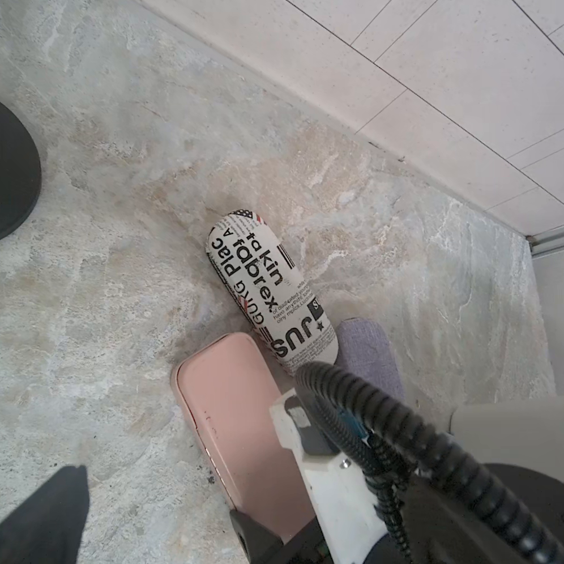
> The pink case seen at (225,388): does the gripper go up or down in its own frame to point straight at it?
down
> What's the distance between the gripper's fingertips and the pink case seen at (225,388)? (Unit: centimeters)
19.2
